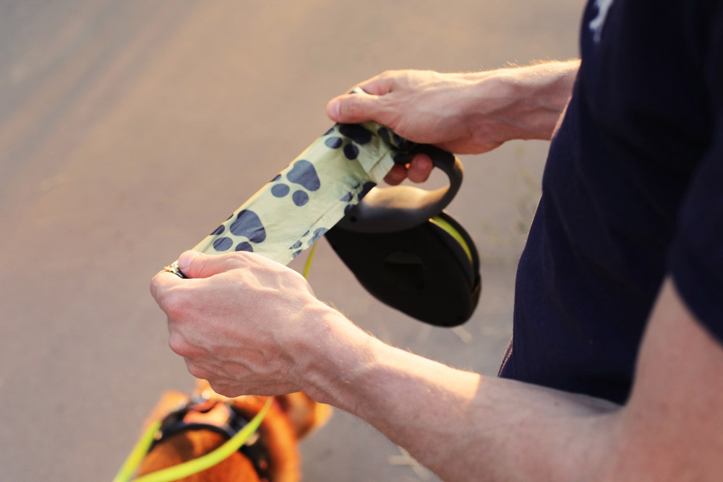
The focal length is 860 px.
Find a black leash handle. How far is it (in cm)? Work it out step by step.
Position in the image: (406, 199)
Endpoints: (350, 230), (461, 164)
Size in the image = sqrt((461 - 350)**2 + (230 - 164)**2) = 129 px
Physical size ~ 11.0 cm
Distance = focal length * physical size / size in the image = 860 * 11.0 / 129 = 73.3 cm
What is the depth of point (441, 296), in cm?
77.3
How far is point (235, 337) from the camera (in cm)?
55.7
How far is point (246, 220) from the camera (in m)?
0.638
